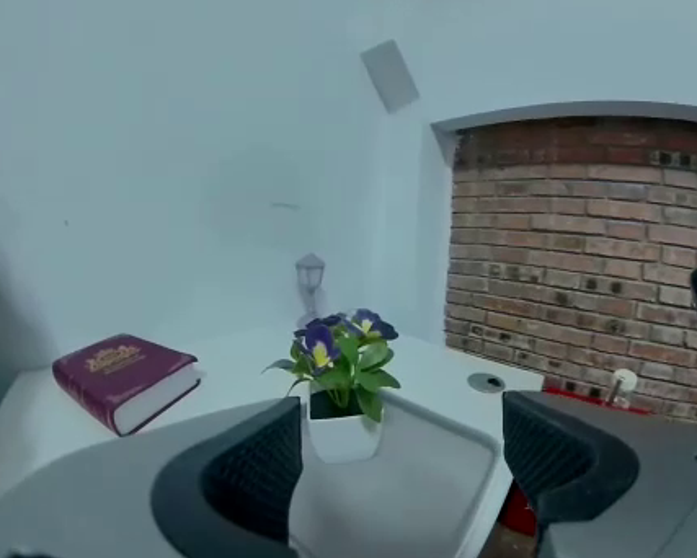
Operator: Which is closer to the camera if you compare the pot at [343, 428] and pixel [258, 320]? Reply in plain English.
Robot: The pot at [343, 428] is in front.
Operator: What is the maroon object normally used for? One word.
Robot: Reading
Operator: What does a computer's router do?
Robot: A router directs data between a local network and other networks, such as the internet.
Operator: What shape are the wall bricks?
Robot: Rectangular
Operator: Tell me: pixel [444, 395] or pixel [392, 98], which is nearer the camera? Reply in plain English.
Robot: The nearer one is pixel [444, 395].
Operator: Depth order question: does pixel [586, 382] come after pixel [356, 436] going away from the camera? (Y/N)
Robot: Y
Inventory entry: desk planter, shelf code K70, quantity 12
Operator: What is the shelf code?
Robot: The shelf code is K70.
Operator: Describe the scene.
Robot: A potted plant with purple and yellow flowers sits between the dark jaws of a gripper, near a white surface with a thick maroon book on it. A small lantern-shaped object stands behind the plant against a pale wall. On the right is a recessed area of brick wall.
